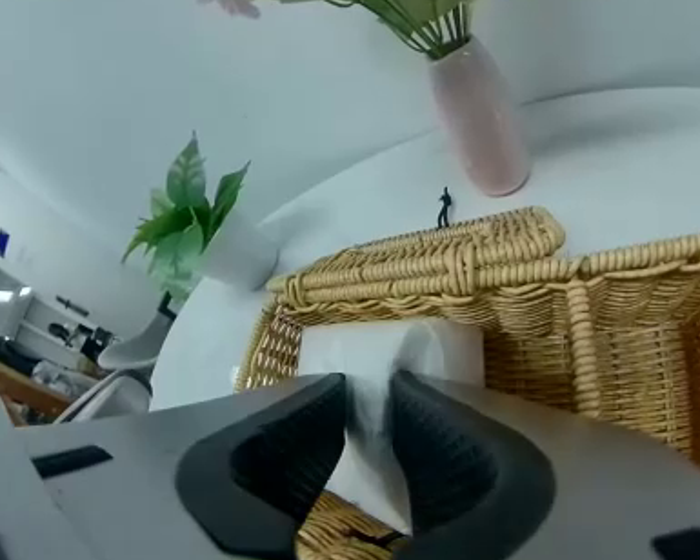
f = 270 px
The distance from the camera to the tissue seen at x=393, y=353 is 11.0 cm.
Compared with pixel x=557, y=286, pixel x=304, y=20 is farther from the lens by 12.3 cm.
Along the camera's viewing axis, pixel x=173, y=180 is 27.0 cm out.
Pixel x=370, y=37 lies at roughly 21.6 cm from the camera.
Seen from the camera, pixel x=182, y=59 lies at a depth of 27.9 cm.
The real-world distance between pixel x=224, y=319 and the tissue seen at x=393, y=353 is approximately 37.2 cm.
